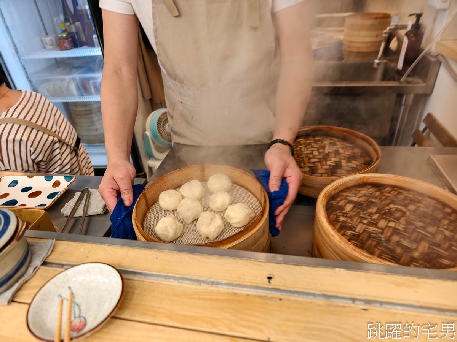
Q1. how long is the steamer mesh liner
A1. ~9.9 in

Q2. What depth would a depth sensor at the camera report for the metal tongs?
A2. ~29.8 in

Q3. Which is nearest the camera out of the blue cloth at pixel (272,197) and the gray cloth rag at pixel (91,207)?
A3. the blue cloth

